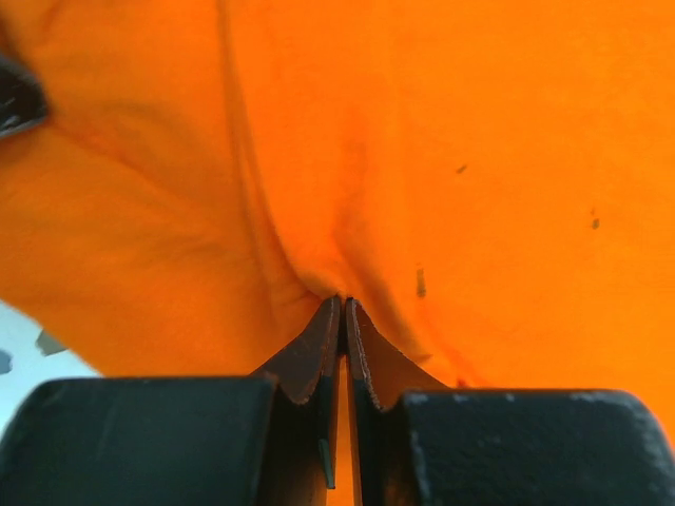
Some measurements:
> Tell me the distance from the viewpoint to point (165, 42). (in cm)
12.8 cm.
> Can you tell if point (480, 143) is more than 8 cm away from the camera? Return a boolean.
True
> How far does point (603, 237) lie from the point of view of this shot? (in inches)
6.9 in.
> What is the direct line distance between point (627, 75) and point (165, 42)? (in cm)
17.1 cm.
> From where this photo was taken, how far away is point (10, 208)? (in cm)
13.2 cm.
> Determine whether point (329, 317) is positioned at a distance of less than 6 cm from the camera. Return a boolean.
False
